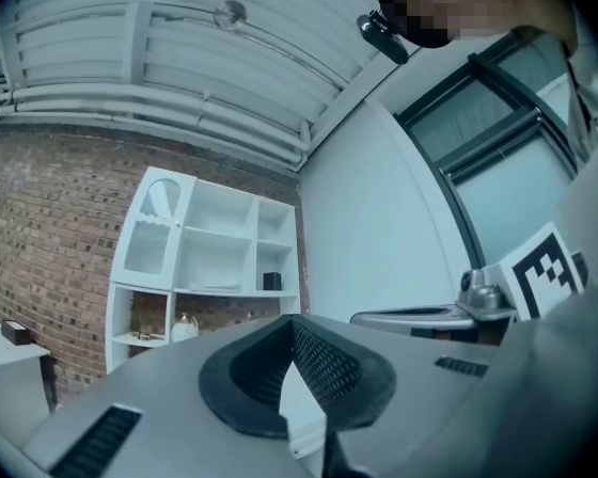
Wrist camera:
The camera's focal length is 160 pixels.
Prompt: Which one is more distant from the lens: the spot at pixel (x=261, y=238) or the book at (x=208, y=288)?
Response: the spot at pixel (x=261, y=238)

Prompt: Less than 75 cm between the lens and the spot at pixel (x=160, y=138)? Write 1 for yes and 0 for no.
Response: 0

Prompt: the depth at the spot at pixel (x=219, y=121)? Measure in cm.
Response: 105.1 cm, roughly.

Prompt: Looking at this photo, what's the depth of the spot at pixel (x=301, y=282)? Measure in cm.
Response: Around 135.2 cm.

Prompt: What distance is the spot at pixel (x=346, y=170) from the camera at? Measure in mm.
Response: The depth is 1220 mm.

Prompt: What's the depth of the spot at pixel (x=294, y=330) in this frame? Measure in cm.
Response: That's 10.4 cm.

